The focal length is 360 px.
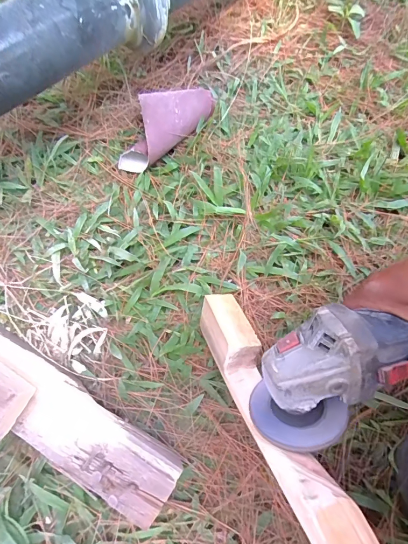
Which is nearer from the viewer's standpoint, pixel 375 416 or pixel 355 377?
pixel 355 377

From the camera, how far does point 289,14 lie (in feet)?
2.231

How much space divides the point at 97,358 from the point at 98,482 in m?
0.129

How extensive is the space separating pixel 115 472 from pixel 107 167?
0.400 metres

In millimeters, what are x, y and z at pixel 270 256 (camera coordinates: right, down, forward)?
(87, -20, 466)

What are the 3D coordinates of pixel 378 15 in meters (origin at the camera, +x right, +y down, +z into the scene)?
(0.343, -0.503, 0.702)

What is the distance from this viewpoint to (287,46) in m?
0.648

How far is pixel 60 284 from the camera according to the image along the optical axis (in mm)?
457

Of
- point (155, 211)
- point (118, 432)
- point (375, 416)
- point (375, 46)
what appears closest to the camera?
point (118, 432)

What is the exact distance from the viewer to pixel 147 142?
1.647ft

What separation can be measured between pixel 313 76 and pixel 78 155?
0.421 m

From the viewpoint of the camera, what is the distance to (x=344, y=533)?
9.38 inches

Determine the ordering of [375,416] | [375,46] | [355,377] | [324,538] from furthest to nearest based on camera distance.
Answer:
[375,46] > [375,416] > [355,377] > [324,538]

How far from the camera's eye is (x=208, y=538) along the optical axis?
355 millimetres

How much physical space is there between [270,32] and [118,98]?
1.033 feet

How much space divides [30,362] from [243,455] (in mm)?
250

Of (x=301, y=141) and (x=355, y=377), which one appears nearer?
(x=355, y=377)

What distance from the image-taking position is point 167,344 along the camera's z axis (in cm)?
42.6

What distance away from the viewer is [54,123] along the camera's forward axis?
21.65 inches

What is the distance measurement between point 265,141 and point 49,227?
1.120 ft

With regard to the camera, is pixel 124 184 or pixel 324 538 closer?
pixel 324 538

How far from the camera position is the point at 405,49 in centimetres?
66.4

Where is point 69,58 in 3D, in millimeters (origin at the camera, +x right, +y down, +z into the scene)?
(-159, -251, 421)
